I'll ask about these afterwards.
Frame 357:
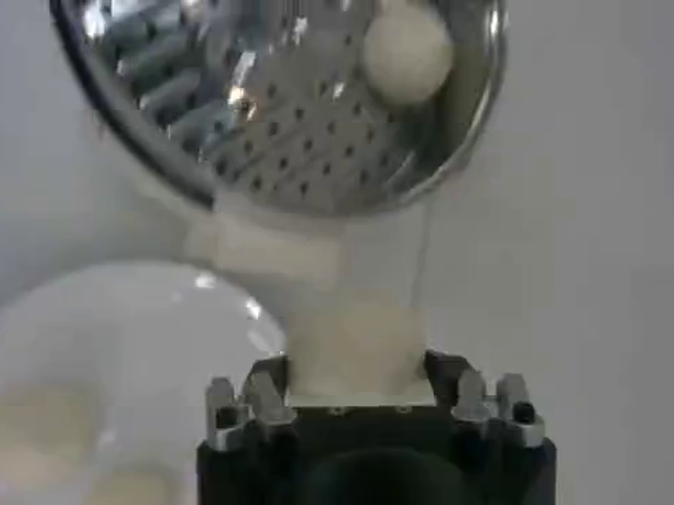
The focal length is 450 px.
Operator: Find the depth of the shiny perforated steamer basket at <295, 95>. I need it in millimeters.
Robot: 328 mm
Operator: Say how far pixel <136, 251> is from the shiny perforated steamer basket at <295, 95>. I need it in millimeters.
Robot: 209 mm
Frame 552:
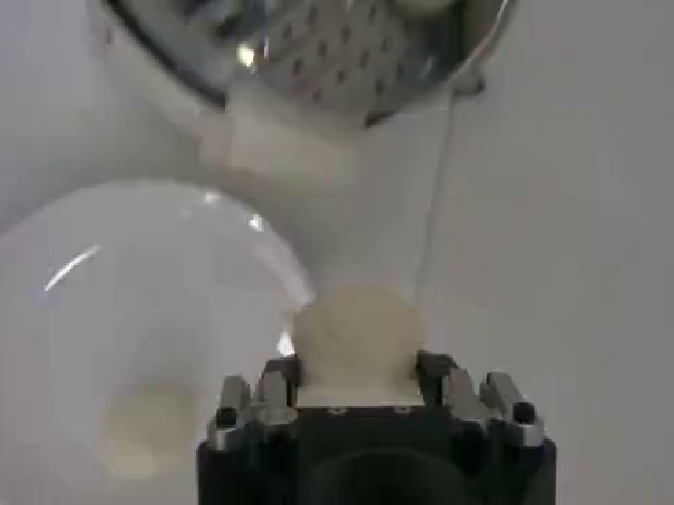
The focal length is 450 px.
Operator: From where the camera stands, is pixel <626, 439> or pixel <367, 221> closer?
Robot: Pixel <367, 221>
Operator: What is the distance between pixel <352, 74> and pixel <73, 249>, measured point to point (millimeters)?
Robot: 267 mm
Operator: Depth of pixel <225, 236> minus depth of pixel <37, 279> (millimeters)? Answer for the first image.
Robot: 73 mm
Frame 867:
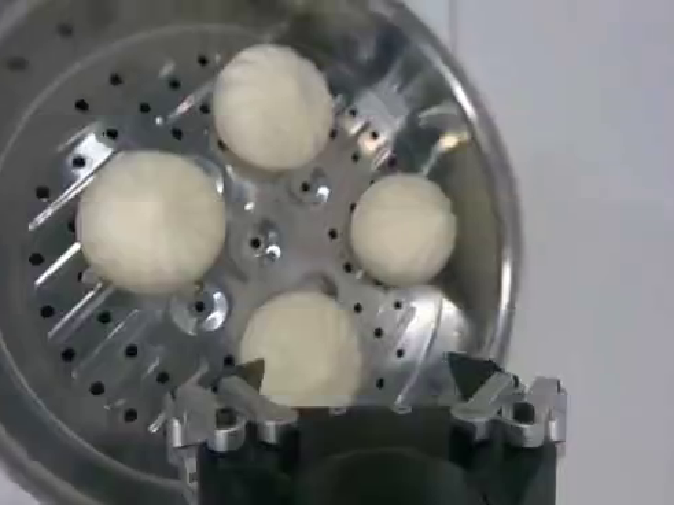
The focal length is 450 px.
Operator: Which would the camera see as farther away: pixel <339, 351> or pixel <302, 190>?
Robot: Pixel <302, 190>
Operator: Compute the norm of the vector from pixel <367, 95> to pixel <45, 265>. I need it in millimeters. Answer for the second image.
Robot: 292 mm
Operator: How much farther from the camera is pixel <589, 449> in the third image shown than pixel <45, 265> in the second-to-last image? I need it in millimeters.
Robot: 77 mm
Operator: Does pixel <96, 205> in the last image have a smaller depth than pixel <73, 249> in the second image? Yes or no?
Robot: Yes
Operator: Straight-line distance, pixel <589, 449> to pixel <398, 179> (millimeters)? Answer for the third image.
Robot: 359 mm
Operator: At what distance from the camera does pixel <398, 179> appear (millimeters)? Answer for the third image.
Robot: 289 mm
